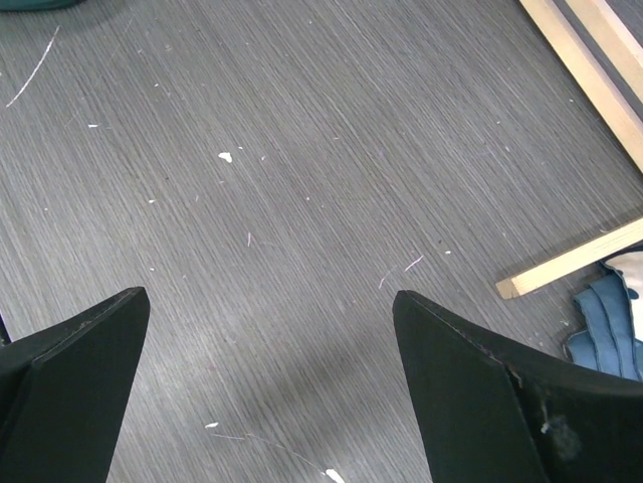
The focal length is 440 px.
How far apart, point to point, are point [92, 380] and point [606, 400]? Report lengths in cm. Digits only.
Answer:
10.3
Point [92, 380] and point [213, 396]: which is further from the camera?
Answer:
point [213, 396]
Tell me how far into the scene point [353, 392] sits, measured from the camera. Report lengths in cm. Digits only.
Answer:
28.2
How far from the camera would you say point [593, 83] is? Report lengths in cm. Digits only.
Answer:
33.2
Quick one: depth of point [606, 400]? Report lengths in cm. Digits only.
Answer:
5.8
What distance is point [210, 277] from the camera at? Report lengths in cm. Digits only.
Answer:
29.4
